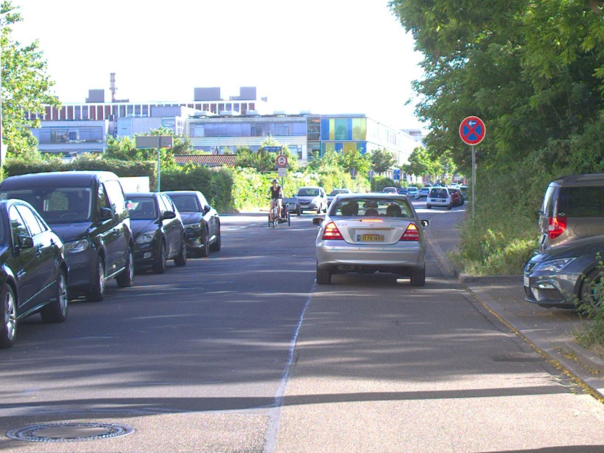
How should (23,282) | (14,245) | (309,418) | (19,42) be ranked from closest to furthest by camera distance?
(309,418)
(23,282)
(14,245)
(19,42)

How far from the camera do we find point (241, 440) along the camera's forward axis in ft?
31.6

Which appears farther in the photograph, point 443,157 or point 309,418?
point 443,157

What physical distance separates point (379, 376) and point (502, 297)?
9.44 meters

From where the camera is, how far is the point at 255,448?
30.9 ft

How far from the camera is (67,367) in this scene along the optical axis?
1386 cm

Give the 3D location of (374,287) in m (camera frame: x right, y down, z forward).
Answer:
(1.10, 0.91, 24.04)

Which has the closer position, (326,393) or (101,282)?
(326,393)

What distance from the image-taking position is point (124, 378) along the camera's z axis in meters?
12.7

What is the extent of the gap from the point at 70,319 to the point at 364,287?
6.72 metres

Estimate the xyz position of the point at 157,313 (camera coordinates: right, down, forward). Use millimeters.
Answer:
(-1748, 1049, 19232)

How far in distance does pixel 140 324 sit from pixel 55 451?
876 cm

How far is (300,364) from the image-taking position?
45.3ft

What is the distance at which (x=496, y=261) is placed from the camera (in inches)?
1053

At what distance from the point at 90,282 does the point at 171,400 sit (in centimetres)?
993

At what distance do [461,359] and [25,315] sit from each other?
14.4 ft

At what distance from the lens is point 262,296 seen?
2167 cm

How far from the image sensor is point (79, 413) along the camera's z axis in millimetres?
10778

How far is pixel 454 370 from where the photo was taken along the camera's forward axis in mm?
13511

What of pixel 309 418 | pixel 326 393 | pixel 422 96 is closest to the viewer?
pixel 309 418

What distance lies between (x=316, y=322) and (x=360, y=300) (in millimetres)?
3530

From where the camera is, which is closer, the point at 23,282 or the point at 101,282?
the point at 23,282

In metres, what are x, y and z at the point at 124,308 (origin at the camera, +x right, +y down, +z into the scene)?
(-2.26, 1.04, 20.29)
